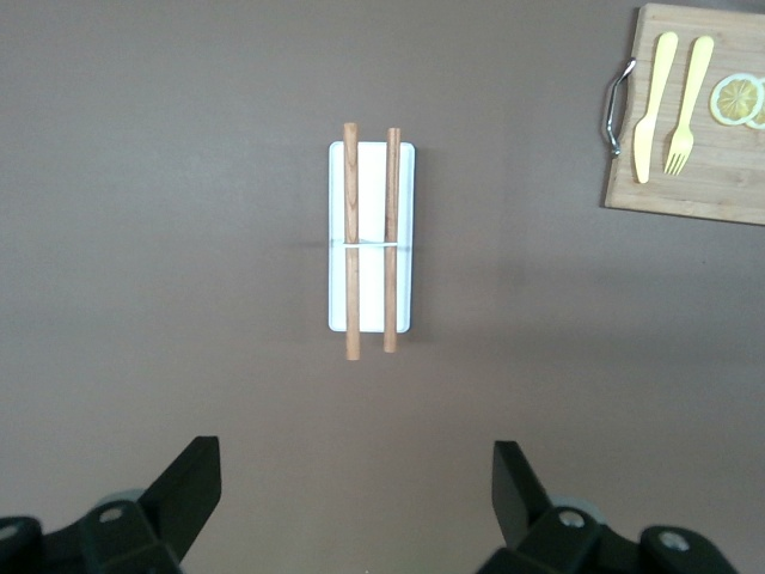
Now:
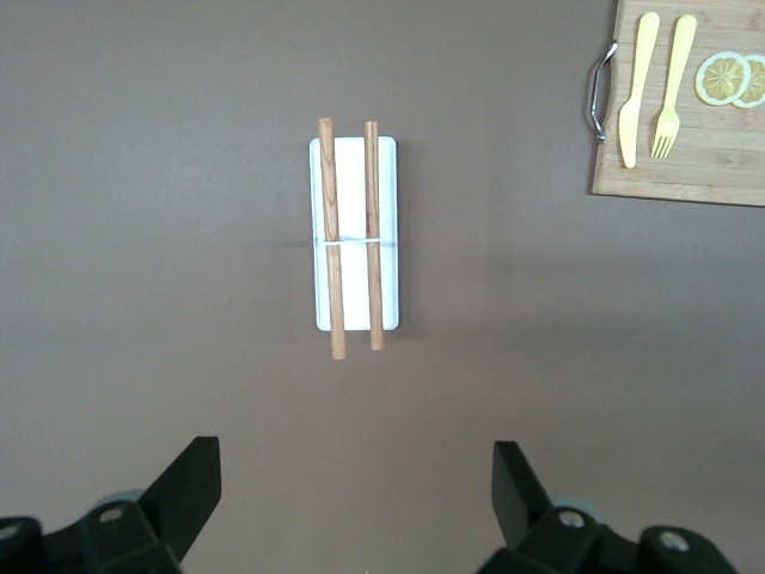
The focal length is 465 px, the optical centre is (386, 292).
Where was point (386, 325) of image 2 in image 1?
[399, 328]
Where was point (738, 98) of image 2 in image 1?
[751, 119]
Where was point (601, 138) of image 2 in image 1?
[616, 152]
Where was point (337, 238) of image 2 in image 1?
[357, 241]
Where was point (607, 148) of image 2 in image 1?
[621, 163]
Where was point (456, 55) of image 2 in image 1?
[477, 66]
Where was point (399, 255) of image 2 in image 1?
[413, 259]
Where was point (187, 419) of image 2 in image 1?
[196, 413]
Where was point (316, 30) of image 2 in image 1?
[341, 35]
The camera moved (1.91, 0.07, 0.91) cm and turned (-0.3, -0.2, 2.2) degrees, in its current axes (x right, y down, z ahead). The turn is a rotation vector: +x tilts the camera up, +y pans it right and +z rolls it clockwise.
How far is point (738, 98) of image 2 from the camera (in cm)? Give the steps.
Same point in image 1: (751, 119)
Lens distortion: small
Without the rotation = (751, 119) rotated by (0.3, 0.2, -2.2) degrees = (747, 102)
Shift in x = 747 - 738 = 9 px, too small to triangulate
Depth by eye ≈ 55.0 cm
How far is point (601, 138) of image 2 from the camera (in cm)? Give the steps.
Same point in image 1: (616, 152)
Lens distortion: small
Without the rotation = (616, 152) rotated by (0.3, 0.2, -2.2) degrees = (613, 140)
Shift in x = 613 - 601 = 12 px
Pixels from centre = 613 - 386 = 227 px
Depth = (focal length × move right - pixels from centre × move ahead) / shift = (465 × 1.91 - 227 × 0.91) / 12 = (888.15 - 206.57) / 12 = 681.58 / 12 = 56.8 cm
